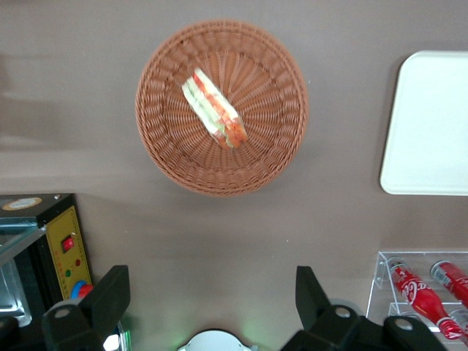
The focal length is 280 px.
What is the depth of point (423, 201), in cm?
58.2
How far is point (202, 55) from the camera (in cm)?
49.0
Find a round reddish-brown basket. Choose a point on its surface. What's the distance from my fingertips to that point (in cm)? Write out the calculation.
Where the fingertips would meet: pixel (214, 270), depth: about 16.3 cm
Round reddish-brown basket: pixel (254, 71), depth: about 49.9 cm
Ahead = object depth - fingertip depth = 49.9 - 16.3 = 33.6 cm
Right of the fingertips: about 4.4 cm
Down from the fingertips: about -24.3 cm
Distance = sqrt(ahead^2 + right^2 + down^2) = sqrt(33.6^2 + 4.4^2 + (-24.3)^2) = 41.7 cm
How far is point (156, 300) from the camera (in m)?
0.664
